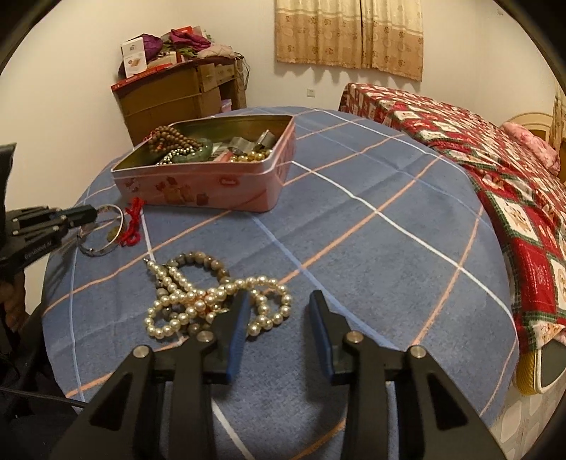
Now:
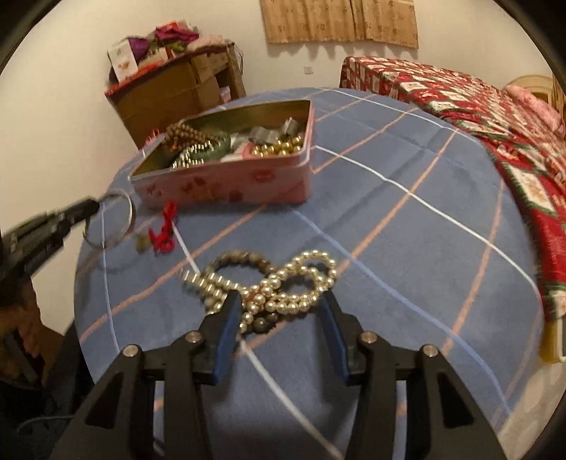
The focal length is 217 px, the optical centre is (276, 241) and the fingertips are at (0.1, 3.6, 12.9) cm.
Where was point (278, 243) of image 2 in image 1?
[232, 247]
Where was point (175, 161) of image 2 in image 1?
[158, 161]
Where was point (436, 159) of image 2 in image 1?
[412, 182]
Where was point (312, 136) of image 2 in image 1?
[286, 150]
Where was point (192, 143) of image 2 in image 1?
[176, 146]
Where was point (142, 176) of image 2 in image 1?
[123, 170]
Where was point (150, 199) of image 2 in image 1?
[128, 194]
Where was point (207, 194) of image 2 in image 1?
[177, 194]
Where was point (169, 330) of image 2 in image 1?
[118, 317]
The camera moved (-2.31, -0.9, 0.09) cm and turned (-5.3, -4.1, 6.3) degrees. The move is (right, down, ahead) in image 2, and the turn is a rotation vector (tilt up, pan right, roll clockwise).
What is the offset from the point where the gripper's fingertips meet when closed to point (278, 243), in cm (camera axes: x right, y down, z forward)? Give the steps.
Same point in image 1: (232, 247)
Lens distortion: small
Without the rotation = (232, 247) rotated by (5.3, 4.1, -6.3) degrees = (248, 231)
Shift in x = 248 - 278 = -30 px
Pixels from centre = 248 - 276 = -28 px
Depth = (focal length * move right - pixels from centre * move ahead) / shift = (217 * (-2.31) - (-28) * 0.09) / (-30) = (-501.27 - (-2.52)) / (-30) = -498.75 / (-30) = 16.6 cm
Right of the camera = (x - centre x) * depth / focal length = (278 - 276) * 16.6 / 217 = 0.2 cm
Down from the camera = (y - centre y) * depth / focal length = (243 - 241) * 16.6 / 217 = 0.2 cm
From the fingertips = (right, down, depth) - fingertips = (0.2, 0.2, 16.6) - (0.1, 3.6, 12.9) = (0.1, -3.4, 3.7) cm
Would the fingertips close on that exact spot? no
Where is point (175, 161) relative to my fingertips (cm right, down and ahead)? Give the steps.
Same point in image 1: (158, 161)
Lens distortion: too large to triangulate
Depth by eye ≈ 27.4 cm
Right of the camera ≈ -14.6 cm
Down from the camera ≈ -11.5 cm
From the fingertips = (right, down, depth) - fingertips = (-14.6, -11.5, 27.4) - (0.1, 3.6, 12.9) = (-14.7, -15.1, 14.5) cm
Would the fingertips close on that exact spot? no
